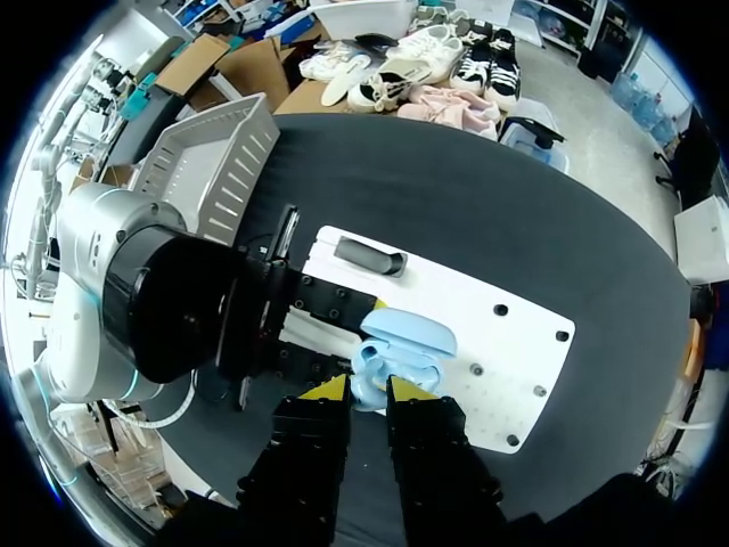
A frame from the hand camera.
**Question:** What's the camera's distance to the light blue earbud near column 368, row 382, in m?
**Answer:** That's 0.099 m.

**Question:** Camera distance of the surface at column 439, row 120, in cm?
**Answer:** 42.2 cm or so.

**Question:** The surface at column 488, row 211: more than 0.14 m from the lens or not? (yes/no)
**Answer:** yes

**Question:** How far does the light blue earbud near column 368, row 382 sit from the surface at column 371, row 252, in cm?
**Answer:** Around 13.3 cm, point to point.

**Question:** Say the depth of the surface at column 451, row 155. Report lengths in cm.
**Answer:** 23.8 cm from the camera.

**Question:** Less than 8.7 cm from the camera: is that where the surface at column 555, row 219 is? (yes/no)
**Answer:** no

